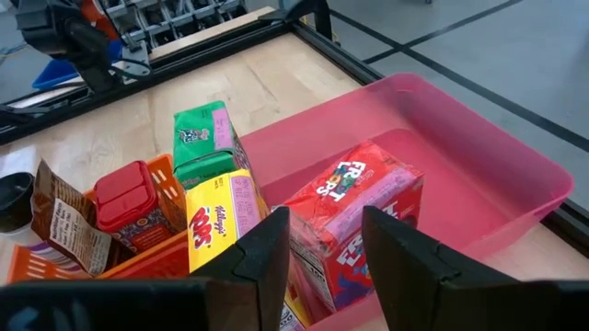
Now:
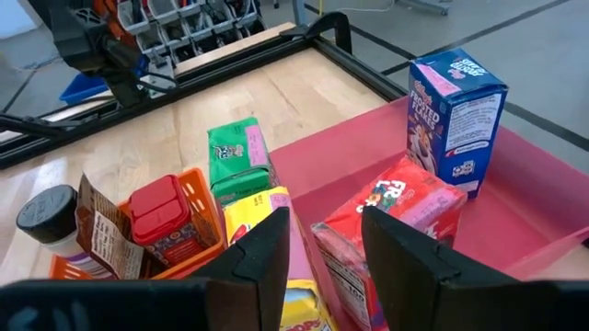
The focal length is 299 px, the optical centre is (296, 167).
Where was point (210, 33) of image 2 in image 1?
[191, 18]
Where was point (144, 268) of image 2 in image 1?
[112, 256]
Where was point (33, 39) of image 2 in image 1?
[4, 23]
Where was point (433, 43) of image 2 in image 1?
[419, 31]
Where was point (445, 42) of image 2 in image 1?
[430, 30]
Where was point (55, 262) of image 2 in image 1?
[17, 252]
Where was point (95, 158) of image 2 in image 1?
[66, 146]
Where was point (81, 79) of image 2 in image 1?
[56, 66]
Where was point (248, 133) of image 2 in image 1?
[215, 117]
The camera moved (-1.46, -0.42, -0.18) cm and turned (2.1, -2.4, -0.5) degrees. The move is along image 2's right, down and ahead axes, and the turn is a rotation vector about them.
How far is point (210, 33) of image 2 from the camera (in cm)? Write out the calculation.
In image 1: (191, 18)
Lens distortion: small
With the camera's turn undone = (191, 18) rotated by (-2.1, 2.4, 0.5) degrees = (208, 32)
Parallax in x = 208 - 210 = -2 px, too small to triangulate
Estimated depth ≈ 193.8 cm
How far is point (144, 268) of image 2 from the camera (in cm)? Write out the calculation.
In image 1: (112, 256)
Lens distortion: small
With the camera's turn undone = (112, 256) rotated by (-2.1, 2.4, 0.5) degrees = (126, 264)
Parallax in x = 126 - 144 = -18 px
Pixels from centre = 126 - 296 = -170 px
Depth = (focal length × move right - pixels from centre × move ahead) / parallax = (299 × (-1.46) - (-170) × (-0.18)) / (-18) = (-436.54 - 30.6) / (-18) = -467.14 / (-18) = 26.0 cm
